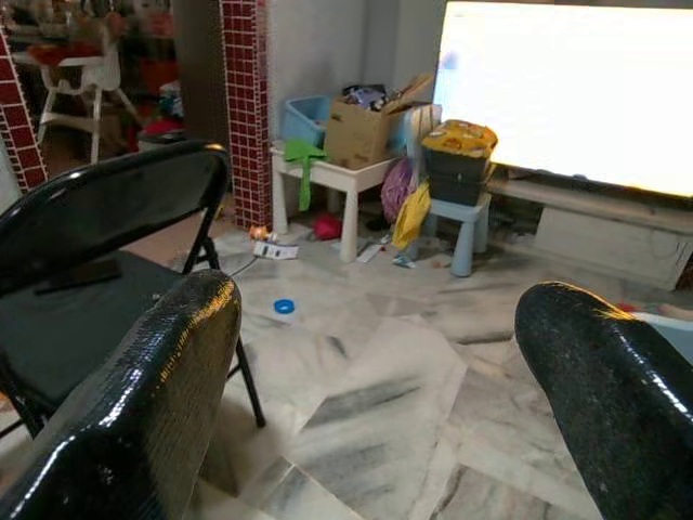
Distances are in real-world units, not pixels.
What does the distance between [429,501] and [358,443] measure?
8.39 inches

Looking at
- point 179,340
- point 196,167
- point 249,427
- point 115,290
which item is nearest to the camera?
point 179,340

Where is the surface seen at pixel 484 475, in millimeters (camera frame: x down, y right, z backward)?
(524, 326, -1045)

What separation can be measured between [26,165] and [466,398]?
1339 millimetres

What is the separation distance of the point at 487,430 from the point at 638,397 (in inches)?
48.34

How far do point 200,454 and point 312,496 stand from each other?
103.0cm

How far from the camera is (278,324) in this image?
1517 millimetres

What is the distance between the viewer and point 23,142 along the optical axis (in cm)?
110.8

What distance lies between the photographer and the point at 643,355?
2.68 inches

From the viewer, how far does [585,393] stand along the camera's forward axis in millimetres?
74

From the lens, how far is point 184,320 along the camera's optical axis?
7.4 centimetres

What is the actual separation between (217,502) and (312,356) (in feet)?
1.68

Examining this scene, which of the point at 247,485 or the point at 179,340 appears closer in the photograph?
the point at 179,340

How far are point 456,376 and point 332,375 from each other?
1.236 feet

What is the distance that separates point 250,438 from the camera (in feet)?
3.62

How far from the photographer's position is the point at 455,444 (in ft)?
3.67

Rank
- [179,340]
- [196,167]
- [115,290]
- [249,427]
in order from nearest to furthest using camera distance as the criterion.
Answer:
[179,340] < [196,167] < [115,290] < [249,427]

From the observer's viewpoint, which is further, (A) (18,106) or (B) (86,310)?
(A) (18,106)

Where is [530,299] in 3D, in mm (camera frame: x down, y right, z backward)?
(10, 43, -103)

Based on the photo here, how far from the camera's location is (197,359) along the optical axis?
0.238 ft

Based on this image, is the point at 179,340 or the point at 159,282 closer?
the point at 179,340

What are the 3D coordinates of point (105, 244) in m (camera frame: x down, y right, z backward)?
(-0.020, -0.388, -0.698)

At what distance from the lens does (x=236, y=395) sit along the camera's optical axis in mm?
1224
